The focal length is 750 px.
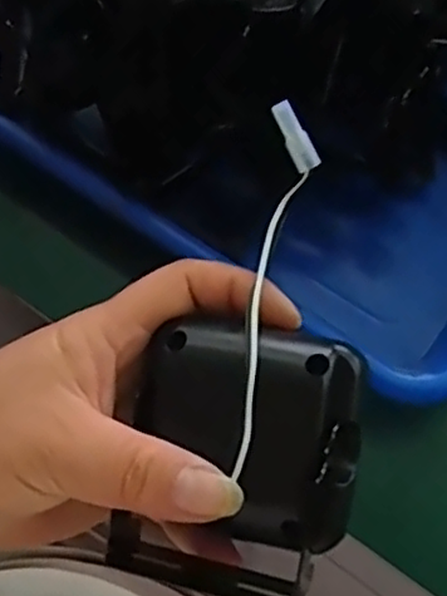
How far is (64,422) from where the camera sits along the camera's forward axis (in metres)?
0.220

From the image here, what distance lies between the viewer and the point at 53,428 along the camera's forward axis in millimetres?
219

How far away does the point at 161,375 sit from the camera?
238 mm

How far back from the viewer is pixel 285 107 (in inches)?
9.61

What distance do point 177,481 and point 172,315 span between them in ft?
0.184

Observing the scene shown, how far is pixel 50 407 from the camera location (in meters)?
0.221

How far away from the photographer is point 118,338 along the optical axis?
240mm

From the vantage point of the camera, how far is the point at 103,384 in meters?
0.234

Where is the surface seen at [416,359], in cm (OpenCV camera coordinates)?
(7.8, 2.5, 30.7)

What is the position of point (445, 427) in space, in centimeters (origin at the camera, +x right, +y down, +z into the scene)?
(8.9, 5.2, 30.6)

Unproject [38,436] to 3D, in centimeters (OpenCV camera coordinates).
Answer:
(-5.4, 4.0, 21.9)

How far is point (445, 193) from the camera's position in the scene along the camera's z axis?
0.338 meters

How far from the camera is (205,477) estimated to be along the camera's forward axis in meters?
0.216
